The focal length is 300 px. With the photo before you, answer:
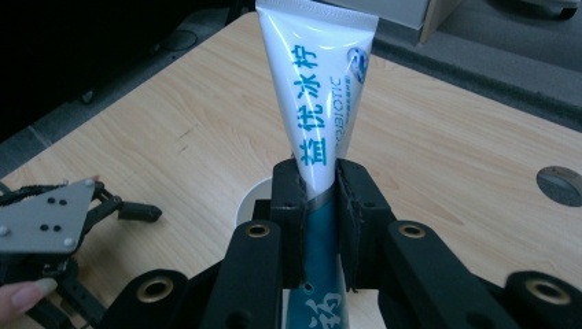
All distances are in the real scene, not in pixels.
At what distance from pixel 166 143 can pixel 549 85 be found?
1.50 metres

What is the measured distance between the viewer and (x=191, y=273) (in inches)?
11.74

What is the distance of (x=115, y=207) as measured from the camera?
0.31 meters

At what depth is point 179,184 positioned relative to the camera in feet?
1.19

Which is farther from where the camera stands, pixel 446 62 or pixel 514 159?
pixel 446 62

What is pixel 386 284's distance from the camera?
0.07m

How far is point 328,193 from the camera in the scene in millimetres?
93

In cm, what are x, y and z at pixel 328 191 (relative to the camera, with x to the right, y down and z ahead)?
(1.2, 0.8, 9.3)

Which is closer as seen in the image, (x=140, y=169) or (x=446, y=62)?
(x=140, y=169)

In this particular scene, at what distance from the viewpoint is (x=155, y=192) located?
35.8cm

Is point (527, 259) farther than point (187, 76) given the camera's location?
No

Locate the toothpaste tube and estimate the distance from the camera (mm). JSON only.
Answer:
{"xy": [316, 96], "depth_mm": 90}

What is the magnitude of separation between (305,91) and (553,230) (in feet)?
1.08

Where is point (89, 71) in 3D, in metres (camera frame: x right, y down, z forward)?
(-0.940, -0.433, 1.387)

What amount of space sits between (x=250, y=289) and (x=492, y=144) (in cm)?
38.7

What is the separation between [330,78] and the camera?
0.296 feet

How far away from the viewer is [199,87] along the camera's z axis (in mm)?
463

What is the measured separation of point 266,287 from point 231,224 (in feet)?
0.92
